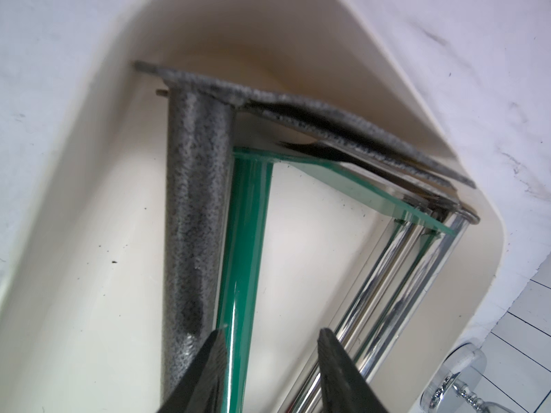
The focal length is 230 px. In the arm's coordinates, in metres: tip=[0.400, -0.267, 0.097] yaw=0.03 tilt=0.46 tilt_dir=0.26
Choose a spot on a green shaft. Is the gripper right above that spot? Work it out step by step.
Green shaft: at (238, 303)
Spot straight below the gripper: (233, 284)
Offset right in the image ≈ 0.002 m
Offset up in the image ≈ -0.011 m
Image right, in the arm's axes = (cos(yaw), sin(yaw)) = (cos(0.03), sin(0.03)) = (1.000, 0.030)
Image up, in the arm's axes = (-sin(yaw), cos(yaw)) = (-0.030, 1.000)
Move = offset right × image right + offset up × image up = 0.002 × (1.000, 0.030) + (-0.011) × (-0.030, 1.000) = (0.002, -0.011) m
New position = tip + move = (0.400, -0.267) + (0.002, -0.011) = (0.402, -0.278) m
Length of the move = √(0.002² + (-0.011)²) = 0.011 m
Lined up (within 0.02 m)? 0.011 < 0.02, so yes
